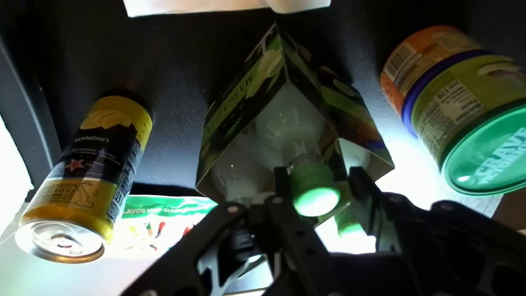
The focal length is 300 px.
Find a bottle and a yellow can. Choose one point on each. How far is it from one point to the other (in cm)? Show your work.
Bottle: pixel (289, 120), depth ≈ 18.6 cm
Yellow can: pixel (64, 233), depth ≈ 19.8 cm
Offset in the image plane ≈ 16.4 cm
Depth offset = 19.8 - 18.6 = 1.2 cm
Distance = √(offset in the image plane² + depth offset²) = √(16.4² + 1.2²) = 16.4 cm
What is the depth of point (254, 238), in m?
0.119
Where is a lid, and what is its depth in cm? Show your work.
Pixel: (314, 190)
Edge pixels: (312, 162), (318, 215)
Apparent size = √((318 - 312)² + (215 - 162)²) = 53 px
Real size ≈ 2.9 cm
Distance = focal length × real size / apparent size = 300 × 2.9 / 53 = 16.4 cm
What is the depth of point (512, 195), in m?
0.446
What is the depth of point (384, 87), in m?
0.288
